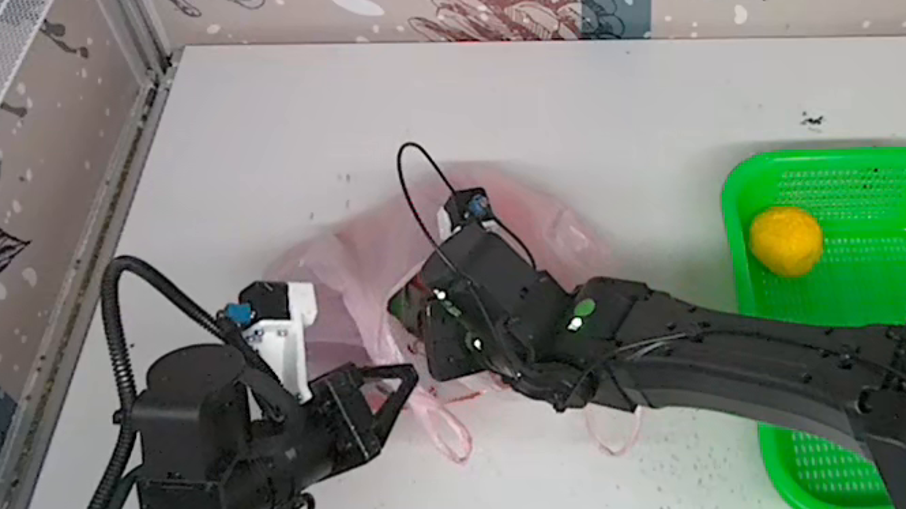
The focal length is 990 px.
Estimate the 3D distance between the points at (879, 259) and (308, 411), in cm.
62.1
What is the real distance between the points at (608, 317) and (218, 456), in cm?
25.6
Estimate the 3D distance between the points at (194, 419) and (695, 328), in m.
0.30
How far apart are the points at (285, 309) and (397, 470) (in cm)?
26.3
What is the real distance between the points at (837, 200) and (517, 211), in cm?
34.4
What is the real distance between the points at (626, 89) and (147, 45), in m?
0.61
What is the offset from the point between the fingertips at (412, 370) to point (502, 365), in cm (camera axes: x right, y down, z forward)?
7.4, -1.6, -4.9
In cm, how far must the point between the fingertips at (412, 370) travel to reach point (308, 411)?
10.8
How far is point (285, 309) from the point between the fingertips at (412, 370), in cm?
11.7
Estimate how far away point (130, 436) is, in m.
0.58
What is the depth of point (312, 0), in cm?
124.4
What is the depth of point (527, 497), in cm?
88.3
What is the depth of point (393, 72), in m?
1.27
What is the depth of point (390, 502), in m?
0.88
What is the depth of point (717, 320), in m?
0.61
